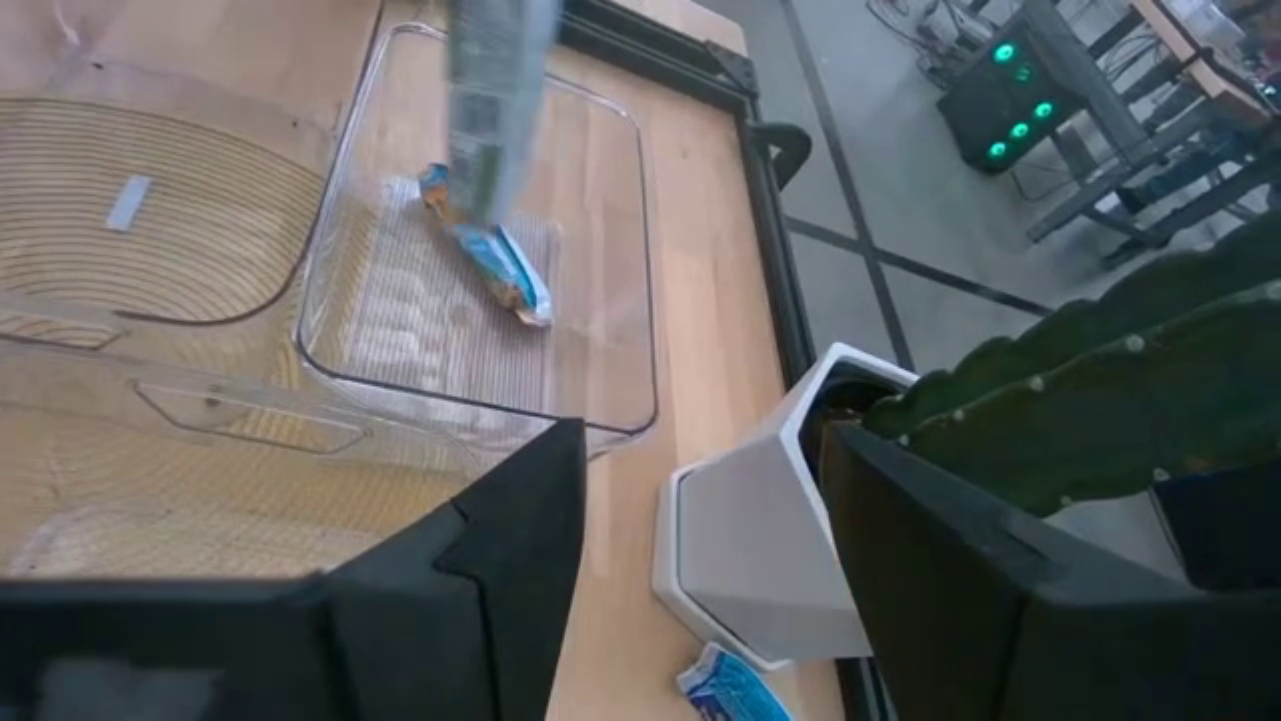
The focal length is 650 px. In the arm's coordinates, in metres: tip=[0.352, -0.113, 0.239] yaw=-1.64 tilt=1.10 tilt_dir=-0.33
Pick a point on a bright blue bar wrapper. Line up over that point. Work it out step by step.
Bright blue bar wrapper: pixel (513, 281)
Where the gripper would land: (413, 713)
Offset right in the image ≈ 0.002 m
Offset up in the image ≈ 0.230 m
Image right, in the arm's axes = (cos(yaw), sin(yaw)) = (cos(-1.64), sin(-1.64)) = (-0.069, -0.998)
Image up, in the arm's axes = (-sin(yaw), cos(yaw)) = (0.998, -0.069)
Move = offset right · image right + offset up · image up = 0.002 · (-0.069, -0.998) + 0.230 · (0.998, -0.069) = (0.229, -0.018) m
Target = tip + move = (0.352, -0.113) + (0.229, -0.018) = (0.581, -0.131) m
Length of the move = √(0.229² + (-0.018)²) = 0.230 m
Lined up already (within 0.02 m)? 0.230 ≥ 0.02, so no
